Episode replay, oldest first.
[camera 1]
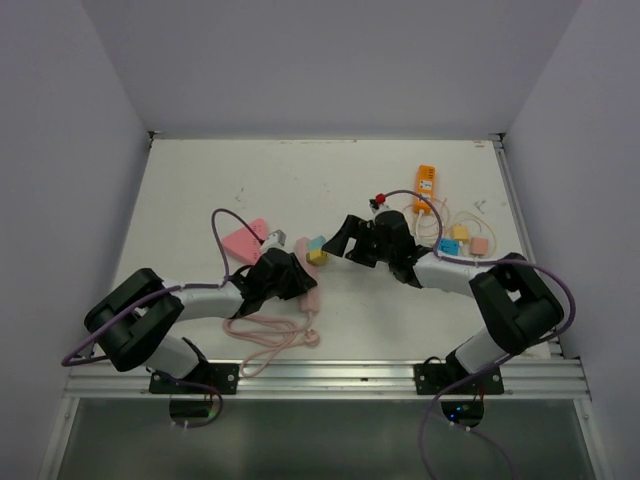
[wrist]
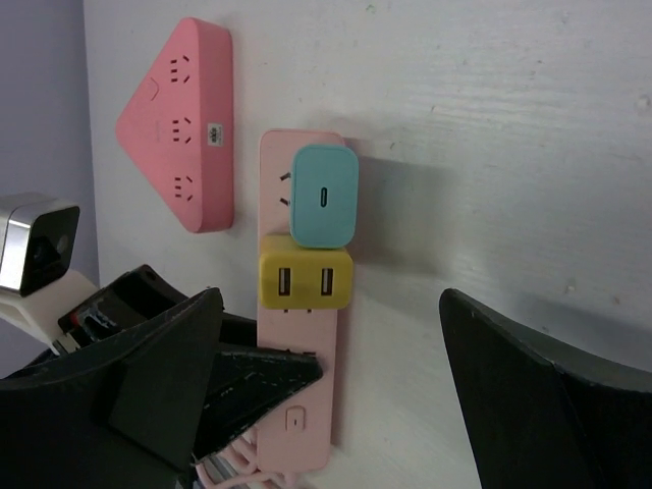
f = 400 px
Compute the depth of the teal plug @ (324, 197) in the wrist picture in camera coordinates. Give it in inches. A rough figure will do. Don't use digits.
six inches
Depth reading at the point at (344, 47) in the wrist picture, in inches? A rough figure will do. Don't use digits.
eight inches
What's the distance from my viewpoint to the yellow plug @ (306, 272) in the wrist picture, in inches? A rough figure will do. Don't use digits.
seven inches
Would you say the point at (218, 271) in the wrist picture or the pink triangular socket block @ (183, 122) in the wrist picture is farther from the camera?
the point at (218, 271) in the wrist picture
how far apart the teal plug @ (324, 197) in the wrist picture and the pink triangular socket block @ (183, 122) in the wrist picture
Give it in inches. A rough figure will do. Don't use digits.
seven inches
